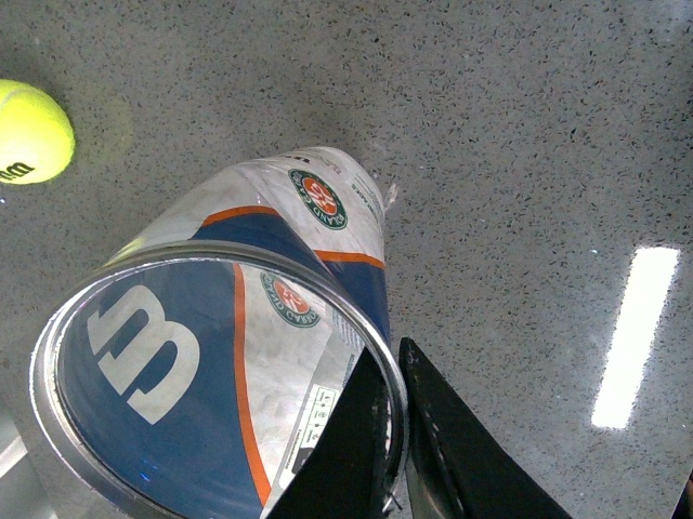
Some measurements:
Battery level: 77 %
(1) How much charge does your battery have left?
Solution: My battery is at 77 %.
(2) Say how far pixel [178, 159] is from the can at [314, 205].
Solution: ~20.6 centimeters
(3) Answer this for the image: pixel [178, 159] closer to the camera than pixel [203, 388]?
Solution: no
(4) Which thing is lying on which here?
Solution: The tennis ball is lying on the speckled grey surface.
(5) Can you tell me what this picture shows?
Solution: A blue, white and orange tennis ball can is at the black gripper fingers, above a speckled grey surface with a yellow tennis ball on it.
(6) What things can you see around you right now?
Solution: I can see a tennis ball can, a yellow tennis ball, black gripper fingers and a speckled grey surface.
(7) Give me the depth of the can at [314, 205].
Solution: ~13.6 centimeters
